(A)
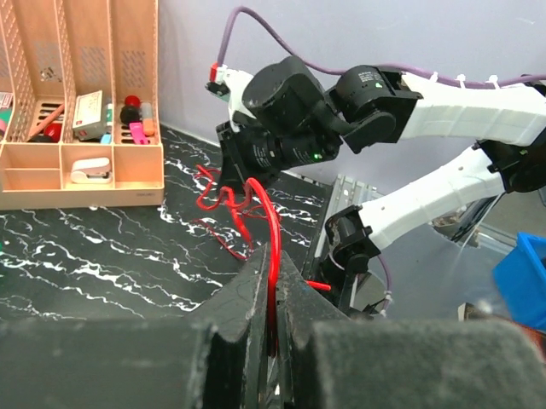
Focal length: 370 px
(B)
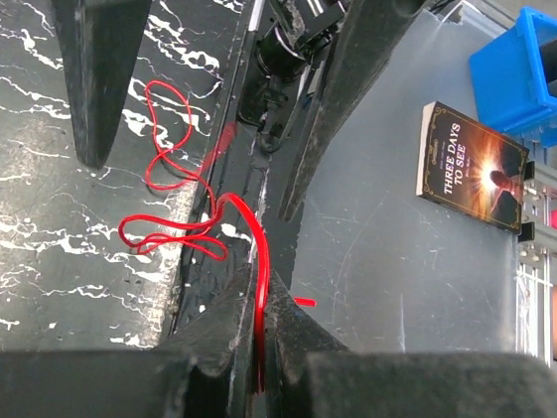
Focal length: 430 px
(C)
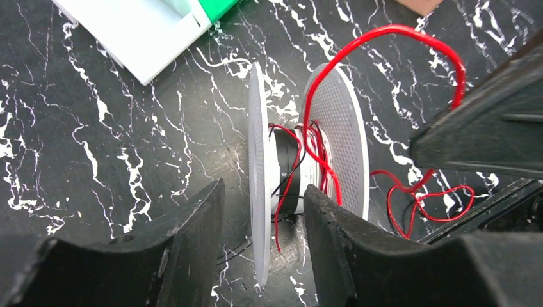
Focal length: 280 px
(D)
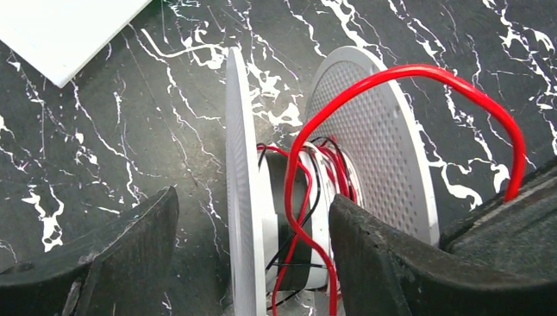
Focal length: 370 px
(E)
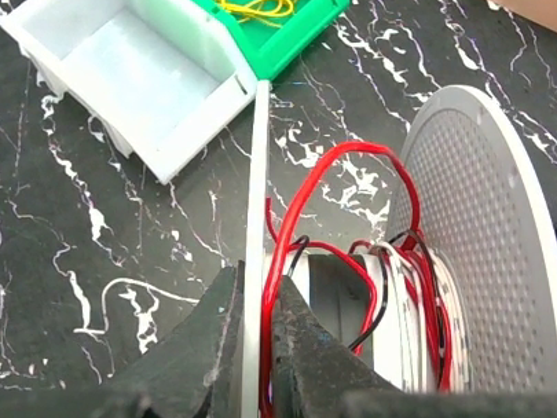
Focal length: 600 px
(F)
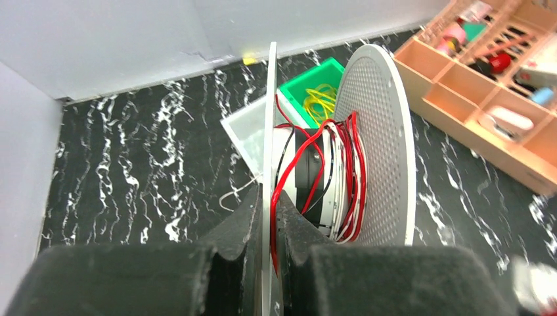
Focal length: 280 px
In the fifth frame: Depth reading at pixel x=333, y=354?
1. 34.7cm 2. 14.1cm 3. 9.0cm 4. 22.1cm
3.
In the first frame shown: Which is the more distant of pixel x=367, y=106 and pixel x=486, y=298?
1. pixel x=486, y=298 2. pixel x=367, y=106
1.
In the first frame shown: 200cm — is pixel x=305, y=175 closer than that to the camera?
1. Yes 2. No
1.
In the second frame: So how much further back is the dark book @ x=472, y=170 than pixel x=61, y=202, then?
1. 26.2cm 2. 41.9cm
1.
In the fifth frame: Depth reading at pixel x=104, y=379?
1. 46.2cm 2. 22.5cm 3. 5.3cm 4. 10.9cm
1.
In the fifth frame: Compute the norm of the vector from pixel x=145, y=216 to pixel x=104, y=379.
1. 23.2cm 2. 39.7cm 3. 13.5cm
3.
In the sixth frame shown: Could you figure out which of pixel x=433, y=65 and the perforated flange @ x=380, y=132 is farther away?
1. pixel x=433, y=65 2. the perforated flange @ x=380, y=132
1.
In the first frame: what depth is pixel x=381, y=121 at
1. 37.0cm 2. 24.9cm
1.
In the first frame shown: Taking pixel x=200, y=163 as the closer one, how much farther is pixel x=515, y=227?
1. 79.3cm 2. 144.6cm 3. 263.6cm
2.
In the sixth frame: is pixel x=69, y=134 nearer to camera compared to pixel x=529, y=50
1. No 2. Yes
1.
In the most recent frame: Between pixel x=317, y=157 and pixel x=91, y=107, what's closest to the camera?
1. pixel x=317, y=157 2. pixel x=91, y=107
1.
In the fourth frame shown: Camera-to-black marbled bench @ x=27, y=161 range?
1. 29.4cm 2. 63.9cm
1.
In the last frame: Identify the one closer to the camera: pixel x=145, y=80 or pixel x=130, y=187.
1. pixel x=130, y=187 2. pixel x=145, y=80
1.
